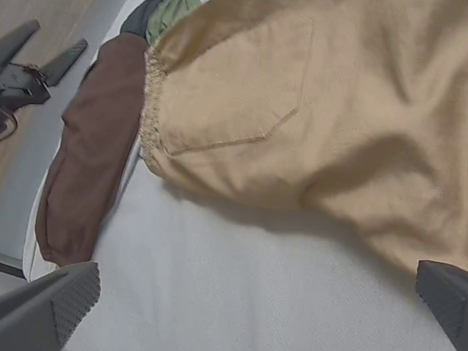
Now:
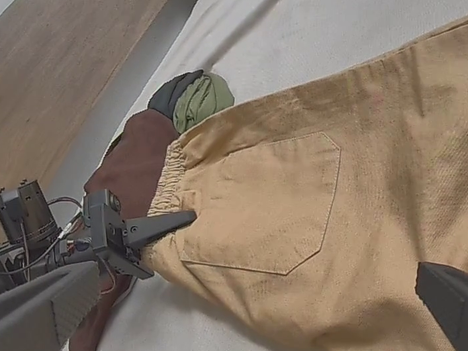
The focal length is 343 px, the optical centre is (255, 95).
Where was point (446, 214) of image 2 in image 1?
[422, 52]
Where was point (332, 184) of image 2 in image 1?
[306, 51]
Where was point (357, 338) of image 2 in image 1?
[345, 182]
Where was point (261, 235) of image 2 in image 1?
[241, 108]
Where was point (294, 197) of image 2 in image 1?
[272, 71]
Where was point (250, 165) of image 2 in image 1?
[226, 53]
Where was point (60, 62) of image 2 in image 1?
[26, 4]
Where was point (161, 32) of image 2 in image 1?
out of view
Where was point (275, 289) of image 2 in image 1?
[257, 155]
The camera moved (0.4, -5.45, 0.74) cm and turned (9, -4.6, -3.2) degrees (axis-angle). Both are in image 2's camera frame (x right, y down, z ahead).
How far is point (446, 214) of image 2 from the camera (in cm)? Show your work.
In image 1: (422, 52)
Lens distortion: too large to triangulate
Depth by eye ≈ 16.4 cm
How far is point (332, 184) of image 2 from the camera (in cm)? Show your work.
In image 1: (306, 51)
Lens distortion: small
Without the rotation = (306, 51) rotated by (-9, 4.6, 3.2) degrees = (335, 109)
Parallax in y = 109 - 184 = -75 px
Pixels from centre = 109 - 95 = 14 px
Depth = (focal length × move down - pixels from centre × move ahead) / parallax = (343 × (-5.45) - 14 × 0.74) / (-75) = (-1869.35 - 10.36) / (-75) = -1879.71 / (-75) = 25.1 cm
